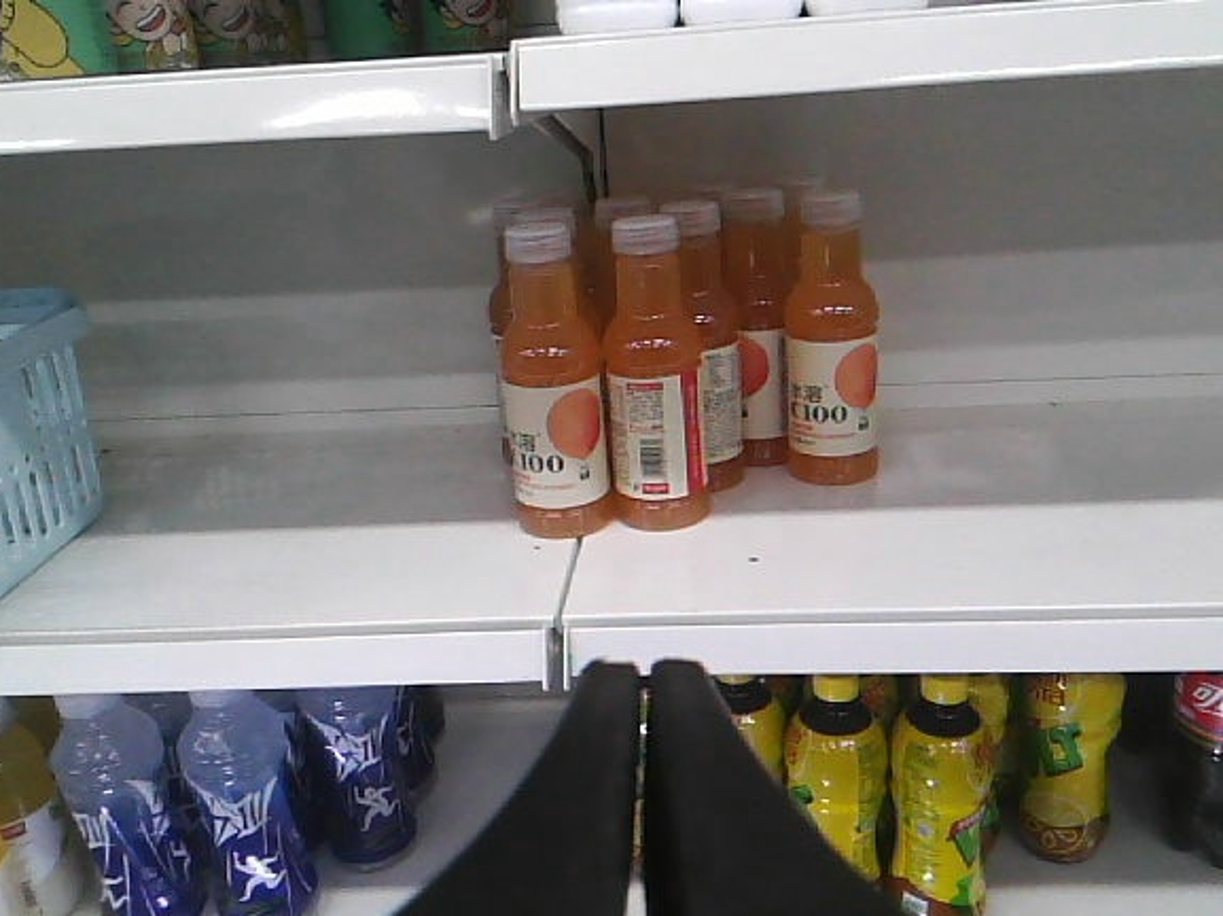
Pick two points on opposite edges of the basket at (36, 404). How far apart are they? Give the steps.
Real size ~ 19.6 cm
Edge pixels: (36, 289), (36, 571)
Size in pixels = 571 - 289 = 282 px
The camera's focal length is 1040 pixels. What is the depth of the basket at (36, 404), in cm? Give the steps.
Depth = focal length * real size / size in pixels = 1040 * 19.6 / 282 = 72.3 cm
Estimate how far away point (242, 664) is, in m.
0.594
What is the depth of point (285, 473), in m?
0.817
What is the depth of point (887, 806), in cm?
71.7
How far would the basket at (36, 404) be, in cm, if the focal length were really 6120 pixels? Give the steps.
Depth = focal length * real size / size in pixels = 6120 * 19.6 / 282 = 425.4 cm
